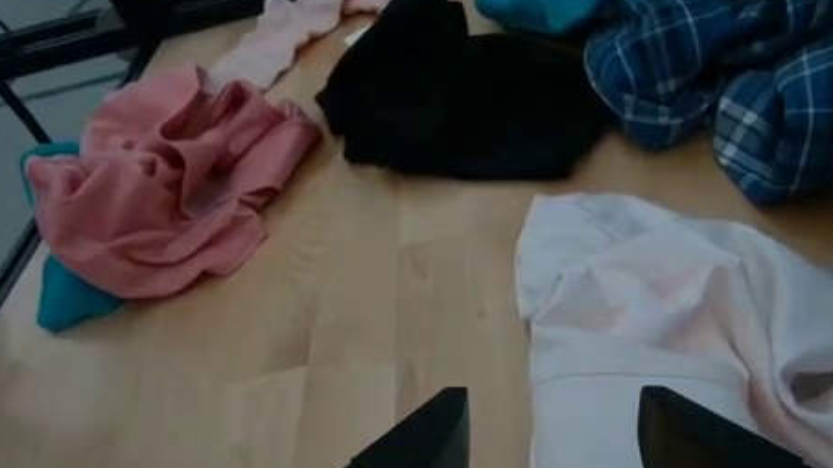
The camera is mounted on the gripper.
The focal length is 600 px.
The plaid shirt @ [773, 50]: which way does the light blue garment @ [72, 303] have to move to get there, right or left? Answer: right
Starting from the plaid shirt @ [773, 50], which way in the image do you go to reach the light blue garment @ [72, 303]: up or down? Answer: down
